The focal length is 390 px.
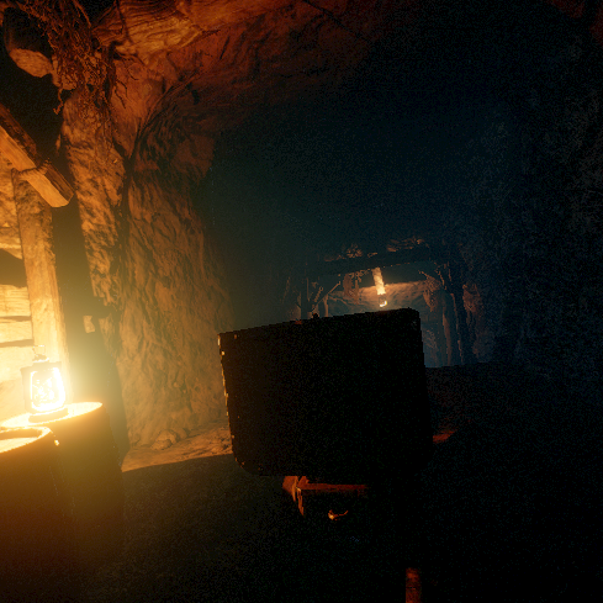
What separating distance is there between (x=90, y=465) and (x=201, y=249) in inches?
181

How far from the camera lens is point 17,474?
1.78m

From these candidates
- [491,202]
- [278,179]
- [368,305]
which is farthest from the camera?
[368,305]

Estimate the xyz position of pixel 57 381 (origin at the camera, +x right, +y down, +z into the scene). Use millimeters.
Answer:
(-1724, 569, 2682)

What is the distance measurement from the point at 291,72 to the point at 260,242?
477 centimetres

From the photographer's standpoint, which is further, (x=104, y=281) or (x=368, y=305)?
(x=368, y=305)

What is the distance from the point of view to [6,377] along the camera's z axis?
289 cm

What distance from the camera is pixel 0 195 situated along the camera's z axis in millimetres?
3220

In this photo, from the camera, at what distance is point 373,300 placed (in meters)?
15.9

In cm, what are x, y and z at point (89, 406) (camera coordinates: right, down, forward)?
(-156, 77, 280)

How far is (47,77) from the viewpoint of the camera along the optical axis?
321 cm

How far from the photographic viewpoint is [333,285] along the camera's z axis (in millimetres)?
13686

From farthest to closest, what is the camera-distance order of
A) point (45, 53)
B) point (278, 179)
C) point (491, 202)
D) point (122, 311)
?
point (278, 179), point (491, 202), point (122, 311), point (45, 53)

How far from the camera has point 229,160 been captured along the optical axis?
751cm

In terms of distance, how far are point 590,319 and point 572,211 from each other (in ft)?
4.15

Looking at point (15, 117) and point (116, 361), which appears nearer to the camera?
point (15, 117)

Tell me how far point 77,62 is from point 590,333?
5.60 m

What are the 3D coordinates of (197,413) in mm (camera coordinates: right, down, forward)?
(-1600, 1739, 5920)

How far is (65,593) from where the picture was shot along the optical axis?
191cm

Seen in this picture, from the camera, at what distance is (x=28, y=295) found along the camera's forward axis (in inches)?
125

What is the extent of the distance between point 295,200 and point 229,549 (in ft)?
26.3

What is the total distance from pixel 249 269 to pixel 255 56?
4.70m

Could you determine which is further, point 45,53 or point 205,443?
point 205,443
